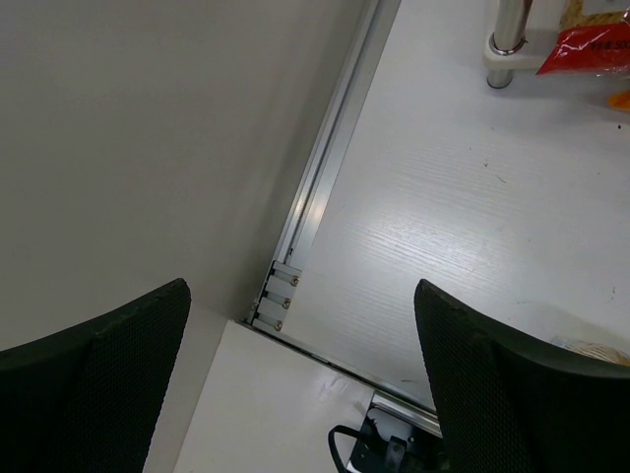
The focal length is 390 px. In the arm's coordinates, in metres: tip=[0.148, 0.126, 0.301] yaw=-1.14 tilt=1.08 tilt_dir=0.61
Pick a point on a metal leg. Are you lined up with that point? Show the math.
Metal leg: at (506, 39)
Going straight down, the gripper lands at: (396, 298)
Error right in the picture ≈ 0.113 m
Error up in the picture ≈ 0.225 m
Picture right, in the arm's axes = (cos(yaw), sin(yaw)) = (cos(-1.14), sin(-1.14)) = (0.418, -0.909)
Picture up, in the arm's axes = (-sin(yaw), cos(yaw)) = (0.909, 0.418)
Move = error right × picture right + error up × picture up = 0.113 × (0.418, -0.909) + 0.225 × (0.909, 0.418) = (0.252, -0.009) m
Goal = tip + move = (0.148, 0.126) + (0.252, -0.009) = (0.400, 0.117) m
Length of the move = √(0.252² + (-0.009)²) = 0.252 m
Lined up (within 0.02 m)? 0.252 ≥ 0.02, so no
